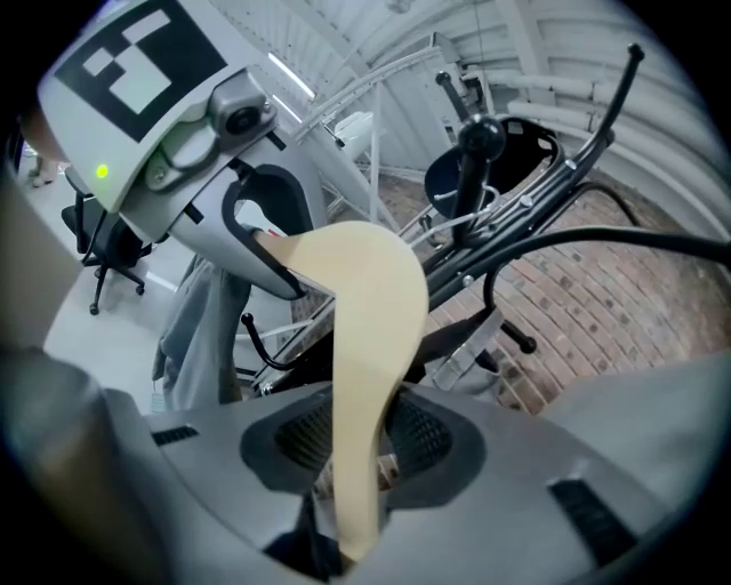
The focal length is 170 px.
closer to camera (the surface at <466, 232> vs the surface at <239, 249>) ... The surface at <239, 249>.
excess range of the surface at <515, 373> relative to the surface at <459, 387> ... 0.265 m.
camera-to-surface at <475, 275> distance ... 0.140 m.
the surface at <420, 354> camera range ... 0.199 m.
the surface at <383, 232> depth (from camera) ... 0.093 m.
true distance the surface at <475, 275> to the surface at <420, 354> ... 0.113 m.
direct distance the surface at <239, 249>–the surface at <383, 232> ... 0.085 m.
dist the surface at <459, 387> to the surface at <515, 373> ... 0.479 m.
